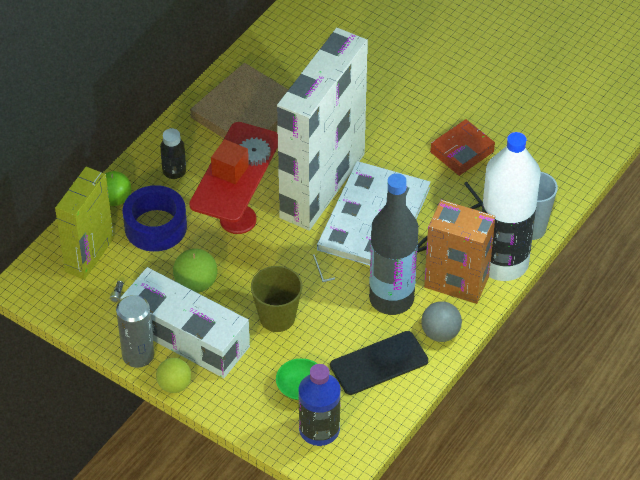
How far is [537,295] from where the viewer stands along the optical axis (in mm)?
4611

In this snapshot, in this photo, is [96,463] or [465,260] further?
[96,463]

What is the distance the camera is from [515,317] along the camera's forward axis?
15.003 ft

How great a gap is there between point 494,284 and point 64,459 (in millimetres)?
1158

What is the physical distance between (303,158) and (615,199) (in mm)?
1532

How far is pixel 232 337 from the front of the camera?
131.22 inches

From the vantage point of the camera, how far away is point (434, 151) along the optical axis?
366.8 centimetres

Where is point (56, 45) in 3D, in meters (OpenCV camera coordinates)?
(-0.439, -0.324, 3.455)

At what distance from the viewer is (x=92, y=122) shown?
12.072 feet

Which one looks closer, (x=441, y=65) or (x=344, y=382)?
(x=344, y=382)

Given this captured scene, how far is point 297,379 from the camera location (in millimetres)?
3369

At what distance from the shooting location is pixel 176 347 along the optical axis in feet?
11.131

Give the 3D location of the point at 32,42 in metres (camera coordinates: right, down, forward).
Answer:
(-0.470, -0.323, 3.387)

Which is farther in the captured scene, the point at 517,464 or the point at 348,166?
the point at 517,464

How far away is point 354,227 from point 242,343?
0.317 meters

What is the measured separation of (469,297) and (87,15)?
0.799 m

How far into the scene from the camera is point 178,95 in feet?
12.837
